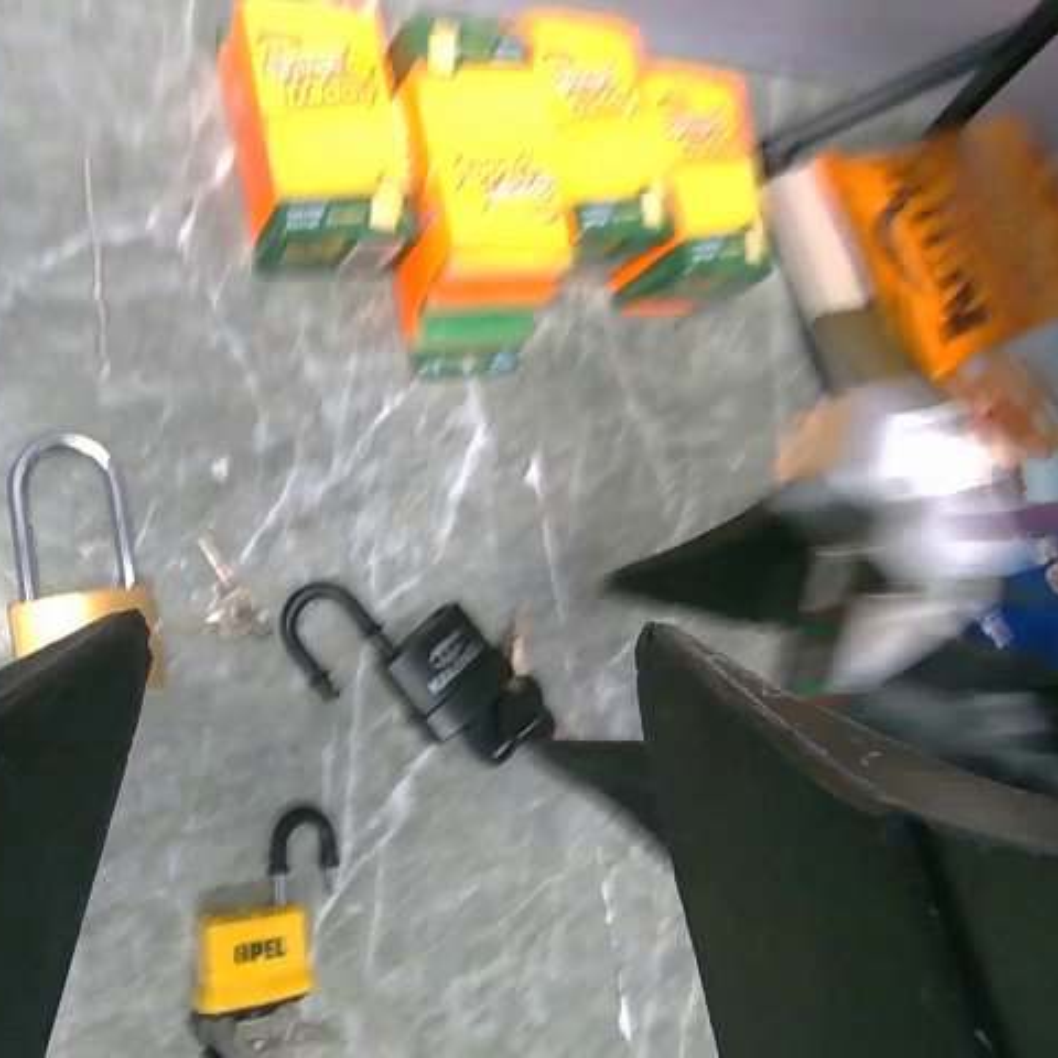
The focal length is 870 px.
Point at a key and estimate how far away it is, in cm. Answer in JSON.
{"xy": [239, 616], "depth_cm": 40.1}
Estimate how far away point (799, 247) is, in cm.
58.8
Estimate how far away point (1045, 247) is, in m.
0.654
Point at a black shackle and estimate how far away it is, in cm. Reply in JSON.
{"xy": [298, 816], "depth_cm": 39.4}
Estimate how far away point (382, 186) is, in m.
0.412
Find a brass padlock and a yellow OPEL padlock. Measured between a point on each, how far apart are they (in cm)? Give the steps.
Brass padlock: pixel (42, 618), depth ≈ 35.2 cm
Yellow OPEL padlock: pixel (254, 948), depth ≈ 35.8 cm
Difference in the image plane ≈ 16.3 cm
Depth difference = 35.8 - 35.2 = 0.6 cm
Straight-line distance = √(difference in the image plane² + depth difference²) = √(16.3² + 0.6²) = 16.3 cm
